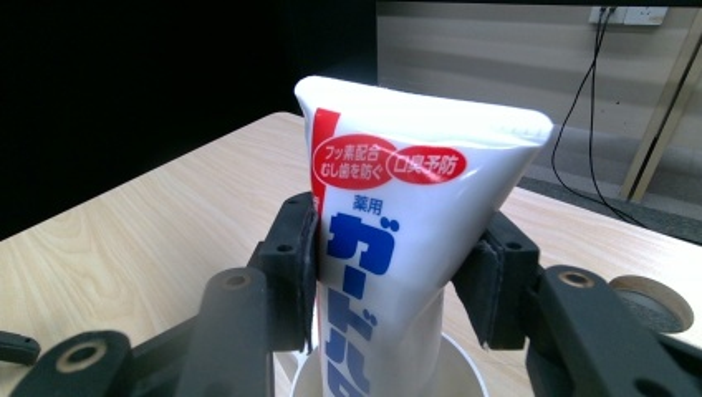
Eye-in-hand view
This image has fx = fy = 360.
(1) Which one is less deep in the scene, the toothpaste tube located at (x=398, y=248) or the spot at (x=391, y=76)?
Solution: the toothpaste tube located at (x=398, y=248)
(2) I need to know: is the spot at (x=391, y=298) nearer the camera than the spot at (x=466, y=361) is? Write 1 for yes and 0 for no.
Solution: 1
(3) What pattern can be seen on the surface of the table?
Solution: The table has a light wood grain pattern.
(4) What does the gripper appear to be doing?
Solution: It seems to be putting a tube into a white cup or taking it out.
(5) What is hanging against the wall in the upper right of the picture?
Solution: Dark cables are hanging down from a wall outlet.
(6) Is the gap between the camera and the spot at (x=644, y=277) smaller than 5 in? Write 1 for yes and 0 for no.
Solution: 0
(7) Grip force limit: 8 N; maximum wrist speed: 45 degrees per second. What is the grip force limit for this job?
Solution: 8 N
